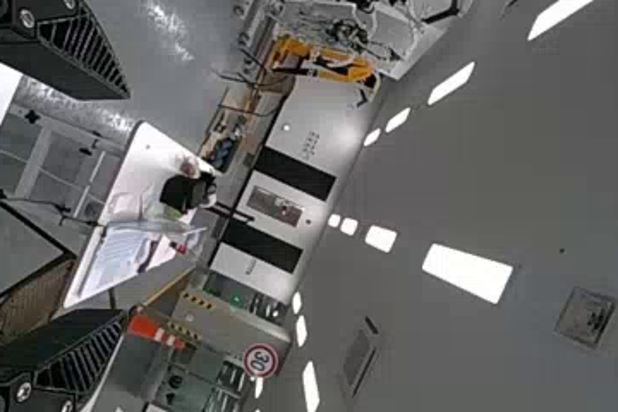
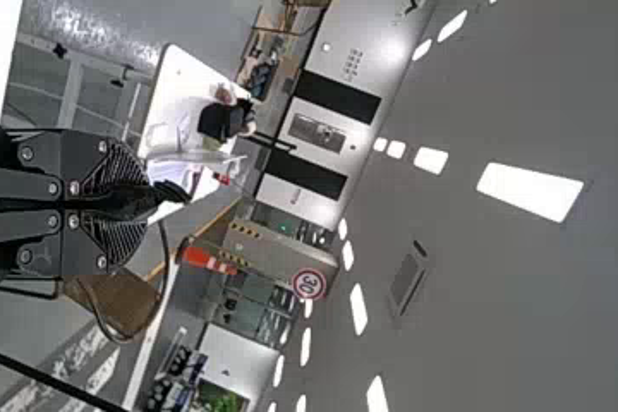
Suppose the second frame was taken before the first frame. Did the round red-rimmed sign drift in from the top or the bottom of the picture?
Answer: the top
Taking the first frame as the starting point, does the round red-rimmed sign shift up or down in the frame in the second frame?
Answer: up
